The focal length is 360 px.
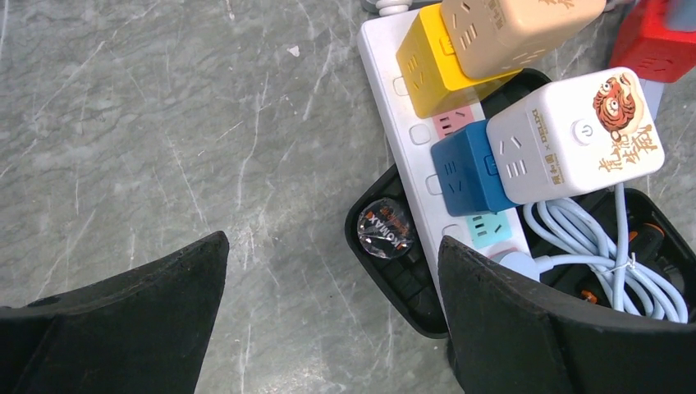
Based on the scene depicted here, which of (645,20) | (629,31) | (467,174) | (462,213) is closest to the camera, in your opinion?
(467,174)

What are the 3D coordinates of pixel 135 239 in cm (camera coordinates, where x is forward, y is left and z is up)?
(31.2, 18.8, -3.6)

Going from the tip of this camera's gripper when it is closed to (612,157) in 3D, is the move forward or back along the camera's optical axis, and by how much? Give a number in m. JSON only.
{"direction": "forward", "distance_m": 0.018}

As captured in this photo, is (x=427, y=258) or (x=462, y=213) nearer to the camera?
(x=462, y=213)

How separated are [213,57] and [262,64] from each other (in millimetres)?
46

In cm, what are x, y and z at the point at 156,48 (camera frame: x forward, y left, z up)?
(32.9, 17.9, 14.1)

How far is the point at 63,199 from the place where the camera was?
0.31m

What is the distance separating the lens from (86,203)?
1.018ft

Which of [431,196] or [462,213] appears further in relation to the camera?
[431,196]

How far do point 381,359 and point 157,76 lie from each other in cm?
33.5

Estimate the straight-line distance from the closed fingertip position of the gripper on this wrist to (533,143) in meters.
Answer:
0.12

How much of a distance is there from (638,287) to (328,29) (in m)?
0.38

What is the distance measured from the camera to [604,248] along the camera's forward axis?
0.30 meters

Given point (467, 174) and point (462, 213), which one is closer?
point (467, 174)

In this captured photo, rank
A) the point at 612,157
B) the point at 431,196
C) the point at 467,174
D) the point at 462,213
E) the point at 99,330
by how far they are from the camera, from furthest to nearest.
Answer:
1. the point at 431,196
2. the point at 462,213
3. the point at 467,174
4. the point at 612,157
5. the point at 99,330

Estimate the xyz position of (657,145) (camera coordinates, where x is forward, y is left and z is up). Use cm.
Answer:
(17.3, -15.4, 2.6)

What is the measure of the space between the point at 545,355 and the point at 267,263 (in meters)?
0.28

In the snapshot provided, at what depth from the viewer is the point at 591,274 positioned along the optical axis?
1.079ft

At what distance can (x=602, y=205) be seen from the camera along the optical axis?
33.5 centimetres

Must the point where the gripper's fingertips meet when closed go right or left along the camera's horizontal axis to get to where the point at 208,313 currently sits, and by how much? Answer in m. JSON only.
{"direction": "left", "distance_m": 0.044}

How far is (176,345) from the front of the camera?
0.10 meters

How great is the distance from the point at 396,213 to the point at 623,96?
17.9 centimetres

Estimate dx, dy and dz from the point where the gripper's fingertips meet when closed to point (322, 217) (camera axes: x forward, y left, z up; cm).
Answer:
(18.4, 1.7, 0.0)

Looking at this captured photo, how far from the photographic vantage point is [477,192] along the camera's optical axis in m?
0.23

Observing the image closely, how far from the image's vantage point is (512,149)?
0.20 meters

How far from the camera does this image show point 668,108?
387mm

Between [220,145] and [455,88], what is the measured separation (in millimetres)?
214
